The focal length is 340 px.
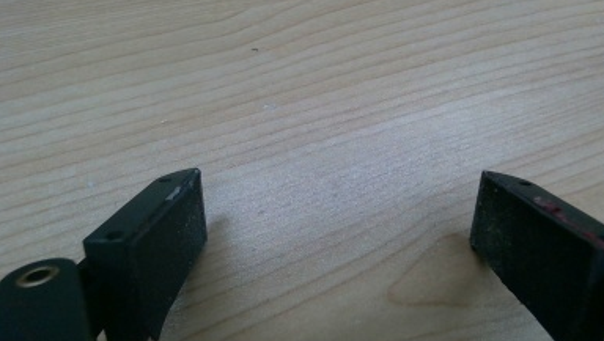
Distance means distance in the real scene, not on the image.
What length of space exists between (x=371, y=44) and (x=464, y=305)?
4.14 inches

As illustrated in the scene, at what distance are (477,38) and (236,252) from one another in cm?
13.2

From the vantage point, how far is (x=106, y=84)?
0.446ft

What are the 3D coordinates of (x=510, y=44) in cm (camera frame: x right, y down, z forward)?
(8.9, -5.4, 14.3)

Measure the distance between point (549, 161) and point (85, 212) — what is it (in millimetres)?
161

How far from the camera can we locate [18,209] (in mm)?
114

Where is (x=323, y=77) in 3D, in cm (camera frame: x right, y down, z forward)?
(0.8, -3.7, 13.7)

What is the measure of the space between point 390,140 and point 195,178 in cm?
7.1

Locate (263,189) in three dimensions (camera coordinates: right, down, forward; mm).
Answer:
(-13, 6, 117)

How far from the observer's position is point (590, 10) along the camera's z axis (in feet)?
0.498

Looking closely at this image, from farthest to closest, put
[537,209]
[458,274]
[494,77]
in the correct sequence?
[494,77] > [458,274] > [537,209]

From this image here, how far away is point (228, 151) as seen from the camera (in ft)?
0.403

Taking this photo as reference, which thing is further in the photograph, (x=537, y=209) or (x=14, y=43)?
(x=14, y=43)

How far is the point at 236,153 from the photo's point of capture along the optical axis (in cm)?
12.3

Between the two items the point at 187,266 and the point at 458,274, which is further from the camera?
the point at 458,274

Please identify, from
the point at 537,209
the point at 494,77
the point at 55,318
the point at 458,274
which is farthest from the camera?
the point at 494,77

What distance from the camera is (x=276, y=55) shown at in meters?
0.142

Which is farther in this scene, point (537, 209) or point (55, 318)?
point (537, 209)

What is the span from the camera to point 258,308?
10.0 centimetres

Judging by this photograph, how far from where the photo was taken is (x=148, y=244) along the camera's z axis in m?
0.066

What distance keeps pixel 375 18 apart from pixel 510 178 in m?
0.098

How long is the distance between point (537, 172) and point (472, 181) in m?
0.024

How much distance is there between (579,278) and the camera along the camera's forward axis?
62 millimetres
